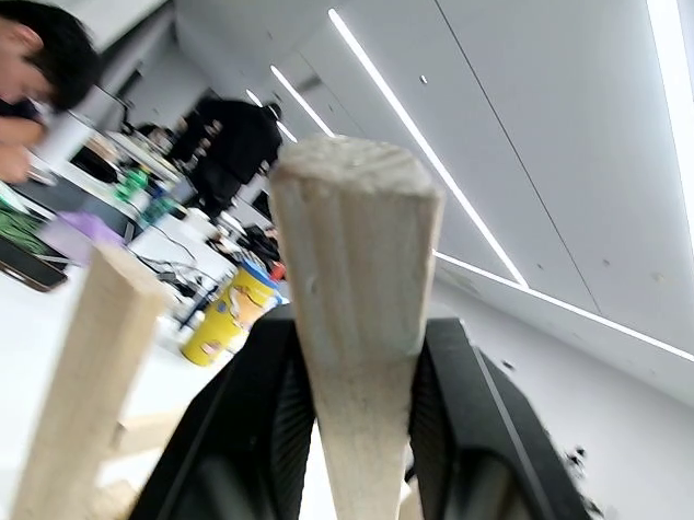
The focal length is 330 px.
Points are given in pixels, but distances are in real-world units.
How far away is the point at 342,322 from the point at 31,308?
0.574 m

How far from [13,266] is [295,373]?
0.629 m

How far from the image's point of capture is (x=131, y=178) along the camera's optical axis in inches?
49.44

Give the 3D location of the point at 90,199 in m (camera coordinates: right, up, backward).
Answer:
(-0.737, 0.171, -0.987)

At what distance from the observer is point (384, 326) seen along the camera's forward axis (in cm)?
6.3

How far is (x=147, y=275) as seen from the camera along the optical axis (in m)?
0.150

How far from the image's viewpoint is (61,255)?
0.611 metres

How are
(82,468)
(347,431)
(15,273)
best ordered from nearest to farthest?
(347,431) → (82,468) → (15,273)

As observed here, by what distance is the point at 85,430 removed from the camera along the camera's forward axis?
152 millimetres

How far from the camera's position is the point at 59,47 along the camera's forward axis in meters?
0.781

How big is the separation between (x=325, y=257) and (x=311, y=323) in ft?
0.046

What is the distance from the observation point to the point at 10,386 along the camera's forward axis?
0.324 metres

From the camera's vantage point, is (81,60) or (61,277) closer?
(61,277)

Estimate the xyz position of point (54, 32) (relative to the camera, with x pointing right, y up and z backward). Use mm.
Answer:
(-652, 506, -773)

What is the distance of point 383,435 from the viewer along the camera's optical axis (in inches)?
3.13

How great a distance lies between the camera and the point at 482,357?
6.3 centimetres

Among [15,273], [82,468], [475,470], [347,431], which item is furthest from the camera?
[15,273]

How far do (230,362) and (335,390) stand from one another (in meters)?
0.023

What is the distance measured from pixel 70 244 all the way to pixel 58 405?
607 millimetres

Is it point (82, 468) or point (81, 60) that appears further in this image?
point (81, 60)

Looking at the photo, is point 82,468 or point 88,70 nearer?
point 82,468

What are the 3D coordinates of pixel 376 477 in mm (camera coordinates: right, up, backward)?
(8, -63, -92)

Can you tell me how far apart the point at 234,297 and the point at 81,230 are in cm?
31.5
